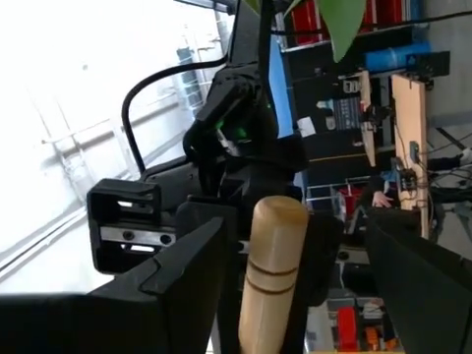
To point the jaws dead-on at the round-ended wooden handle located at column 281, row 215, how much should they move horizontally and vertically in the gripper frame in cm? Return JSON. Count right and up as positive. Answer: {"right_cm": -0.7, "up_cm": 1.4}
